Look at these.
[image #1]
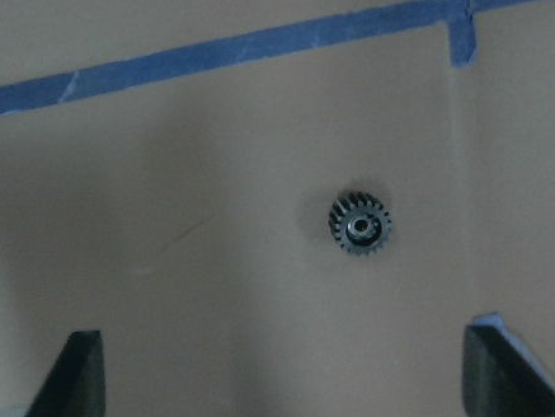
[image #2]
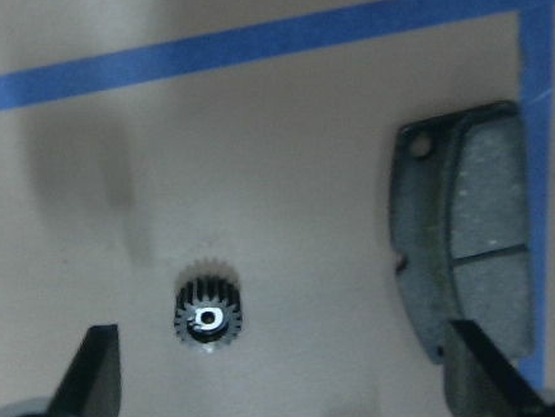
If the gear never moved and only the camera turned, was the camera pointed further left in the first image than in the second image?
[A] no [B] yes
[B]
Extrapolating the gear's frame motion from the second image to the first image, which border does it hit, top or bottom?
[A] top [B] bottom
[A]
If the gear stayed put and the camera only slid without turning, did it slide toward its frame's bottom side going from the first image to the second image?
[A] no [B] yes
[A]
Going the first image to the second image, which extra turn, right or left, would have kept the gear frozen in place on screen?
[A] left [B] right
[A]
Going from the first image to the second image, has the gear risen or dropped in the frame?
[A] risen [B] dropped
[B]
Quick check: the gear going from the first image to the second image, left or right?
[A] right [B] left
[B]
